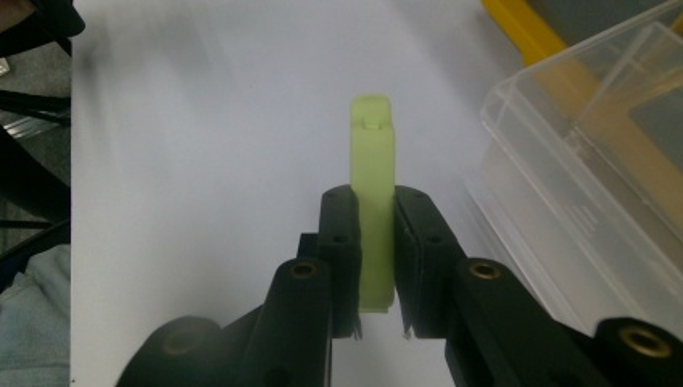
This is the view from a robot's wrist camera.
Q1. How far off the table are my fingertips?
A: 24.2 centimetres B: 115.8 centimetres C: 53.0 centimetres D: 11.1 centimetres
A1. D

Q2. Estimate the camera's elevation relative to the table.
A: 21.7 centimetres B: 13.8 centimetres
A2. A

